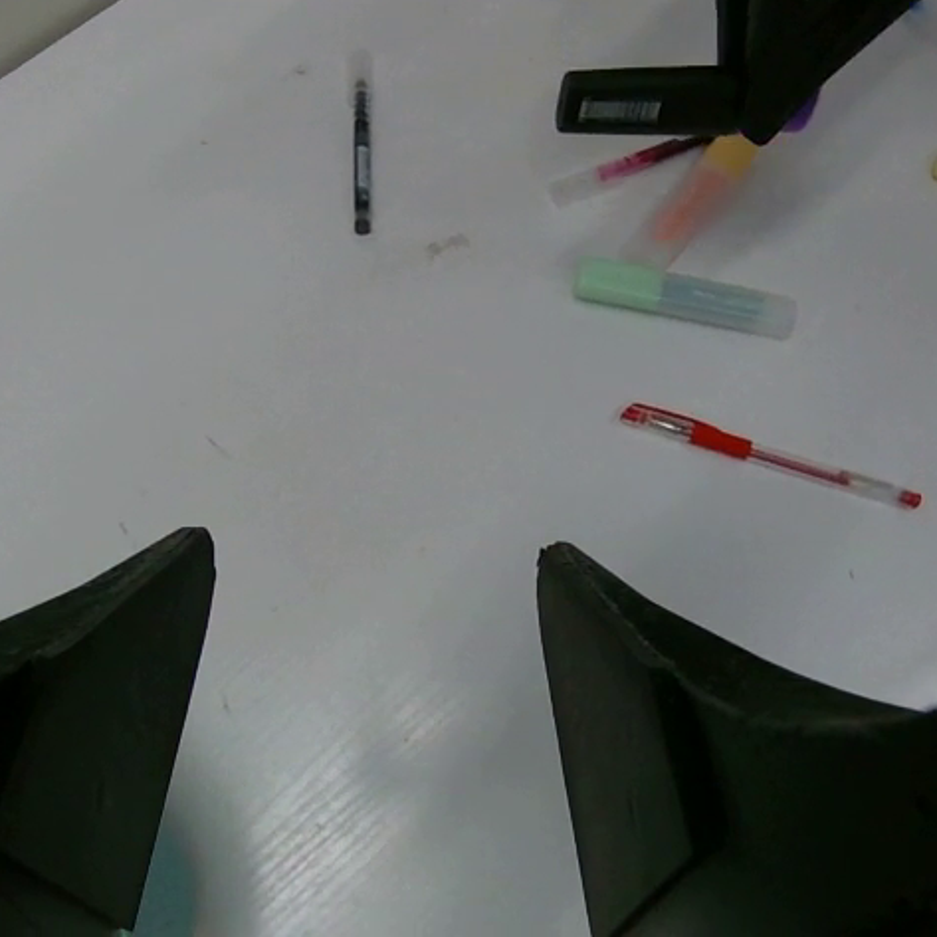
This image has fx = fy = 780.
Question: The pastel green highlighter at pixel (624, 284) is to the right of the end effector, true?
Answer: Yes.

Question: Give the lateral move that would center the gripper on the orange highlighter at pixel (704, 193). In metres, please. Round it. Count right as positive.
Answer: 0.18

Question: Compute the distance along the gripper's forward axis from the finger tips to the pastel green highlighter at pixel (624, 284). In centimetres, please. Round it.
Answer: 26

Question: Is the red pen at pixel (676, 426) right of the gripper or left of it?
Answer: right

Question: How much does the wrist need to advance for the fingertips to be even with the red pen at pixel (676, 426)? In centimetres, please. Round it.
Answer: 19

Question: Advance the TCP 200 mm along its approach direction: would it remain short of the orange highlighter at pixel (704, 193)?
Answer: Yes.

